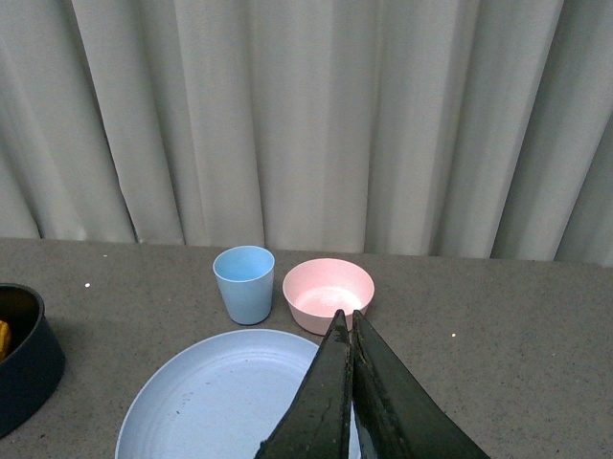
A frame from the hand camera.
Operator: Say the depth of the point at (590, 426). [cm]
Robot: 37.8 cm
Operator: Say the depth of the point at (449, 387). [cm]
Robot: 41.7 cm
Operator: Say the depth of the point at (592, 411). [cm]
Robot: 39.2 cm
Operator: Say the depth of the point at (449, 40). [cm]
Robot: 47.2 cm
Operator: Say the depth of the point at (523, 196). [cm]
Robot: 60.5 cm
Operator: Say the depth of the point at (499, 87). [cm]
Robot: 51.4 cm
